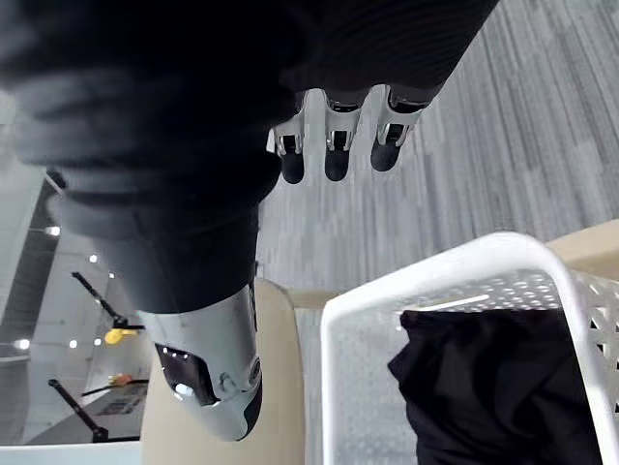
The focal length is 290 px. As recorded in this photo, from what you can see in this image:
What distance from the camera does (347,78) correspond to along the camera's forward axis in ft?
0.24

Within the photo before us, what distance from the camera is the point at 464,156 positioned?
2.878 ft

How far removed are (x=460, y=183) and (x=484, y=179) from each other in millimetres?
80

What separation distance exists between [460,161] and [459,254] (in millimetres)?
830

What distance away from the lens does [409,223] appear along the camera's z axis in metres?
1.10

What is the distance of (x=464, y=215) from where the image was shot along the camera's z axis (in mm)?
859

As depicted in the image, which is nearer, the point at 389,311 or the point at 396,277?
the point at 396,277

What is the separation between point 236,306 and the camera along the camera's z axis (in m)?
0.06

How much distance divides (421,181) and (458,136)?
19.5cm

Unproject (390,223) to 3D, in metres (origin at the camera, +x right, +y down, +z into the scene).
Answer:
(0.369, -0.084, 1.229)

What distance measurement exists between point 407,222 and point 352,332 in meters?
0.87

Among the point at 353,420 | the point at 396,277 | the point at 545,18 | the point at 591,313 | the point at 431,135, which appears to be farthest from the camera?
the point at 431,135

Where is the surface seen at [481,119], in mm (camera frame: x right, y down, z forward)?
(506, -350, 832)

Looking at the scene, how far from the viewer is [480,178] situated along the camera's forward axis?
32.26 inches

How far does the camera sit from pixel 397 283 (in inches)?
10.05

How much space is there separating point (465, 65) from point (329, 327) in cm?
97.9

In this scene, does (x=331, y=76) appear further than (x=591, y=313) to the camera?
No

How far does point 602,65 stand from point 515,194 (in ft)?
0.94

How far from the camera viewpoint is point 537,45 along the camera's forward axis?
68.8cm

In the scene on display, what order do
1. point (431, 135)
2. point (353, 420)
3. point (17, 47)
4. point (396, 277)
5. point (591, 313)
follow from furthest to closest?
1. point (431, 135)
2. point (353, 420)
3. point (396, 277)
4. point (591, 313)
5. point (17, 47)

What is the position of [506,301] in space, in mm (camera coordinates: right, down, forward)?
(160, 46, 230)

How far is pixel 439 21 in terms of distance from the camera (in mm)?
62

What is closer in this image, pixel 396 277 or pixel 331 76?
pixel 331 76
